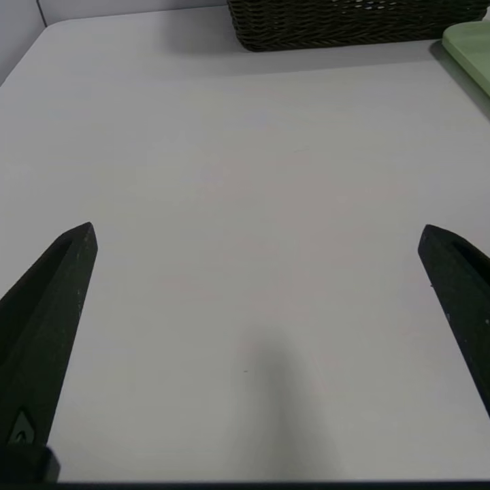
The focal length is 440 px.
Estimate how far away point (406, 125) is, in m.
0.325
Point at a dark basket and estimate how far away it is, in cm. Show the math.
Position in the image: (360, 24)
Edge pixels: (233, 26), (449, 26)
Apparent span = 449 - 233 = 216 px
Real span: about 20.9 cm
Distance = focal length * real span / apparent span = 440 * 20.9 / 216 = 42.6 cm
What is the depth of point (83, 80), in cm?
43.4
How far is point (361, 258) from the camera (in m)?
0.237
